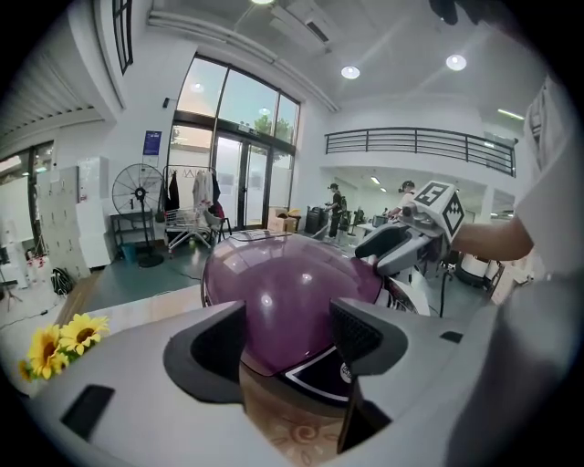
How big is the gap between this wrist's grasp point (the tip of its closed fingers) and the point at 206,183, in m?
2.88

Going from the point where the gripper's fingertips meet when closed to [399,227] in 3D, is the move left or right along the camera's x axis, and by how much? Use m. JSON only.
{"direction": "right", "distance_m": 0.196}

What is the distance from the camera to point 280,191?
4444 mm

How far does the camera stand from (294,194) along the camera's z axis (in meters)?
4.66

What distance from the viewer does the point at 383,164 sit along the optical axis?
11.889 ft

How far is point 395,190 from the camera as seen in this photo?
5239 mm

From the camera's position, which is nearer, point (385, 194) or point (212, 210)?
point (212, 210)

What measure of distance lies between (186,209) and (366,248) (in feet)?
10.25

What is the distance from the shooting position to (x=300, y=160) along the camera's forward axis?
4.31 metres

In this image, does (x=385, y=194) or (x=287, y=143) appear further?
(x=385, y=194)

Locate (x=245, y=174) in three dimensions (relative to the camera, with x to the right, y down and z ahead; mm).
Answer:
(-1137, -1577, 3405)

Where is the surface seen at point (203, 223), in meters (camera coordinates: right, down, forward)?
(-1.648, -0.198, 2.436)

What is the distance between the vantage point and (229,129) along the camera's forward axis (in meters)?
2.69

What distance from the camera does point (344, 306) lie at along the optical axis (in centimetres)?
6.8

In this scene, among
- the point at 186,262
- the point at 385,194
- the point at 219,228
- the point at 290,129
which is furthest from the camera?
the point at 385,194

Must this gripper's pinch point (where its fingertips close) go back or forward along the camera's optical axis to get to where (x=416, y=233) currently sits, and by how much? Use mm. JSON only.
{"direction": "forward", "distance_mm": 69}

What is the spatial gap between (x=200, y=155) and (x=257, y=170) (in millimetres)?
1569

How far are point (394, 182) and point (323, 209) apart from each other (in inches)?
132.88

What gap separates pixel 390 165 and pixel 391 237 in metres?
4.91

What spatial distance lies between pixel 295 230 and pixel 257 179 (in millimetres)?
1865

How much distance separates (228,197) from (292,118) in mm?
3544

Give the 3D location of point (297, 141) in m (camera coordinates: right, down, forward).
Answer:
(0.309, -3.178, 4.227)

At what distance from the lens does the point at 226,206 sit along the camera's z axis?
3.28m

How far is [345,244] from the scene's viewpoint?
3.74m

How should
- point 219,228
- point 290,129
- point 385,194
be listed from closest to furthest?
point 219,228 → point 290,129 → point 385,194

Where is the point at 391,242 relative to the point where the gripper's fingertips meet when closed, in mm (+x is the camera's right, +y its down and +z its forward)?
(187, -38, 116)

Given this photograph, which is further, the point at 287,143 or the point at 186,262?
the point at 287,143
